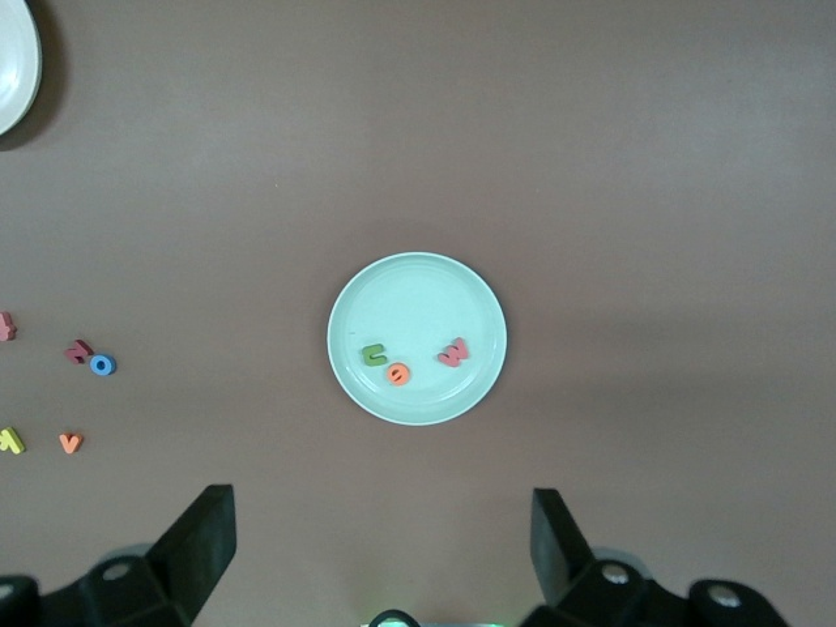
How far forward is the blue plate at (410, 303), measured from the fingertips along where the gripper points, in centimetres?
41.3

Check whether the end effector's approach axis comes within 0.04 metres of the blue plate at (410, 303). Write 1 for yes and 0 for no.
1

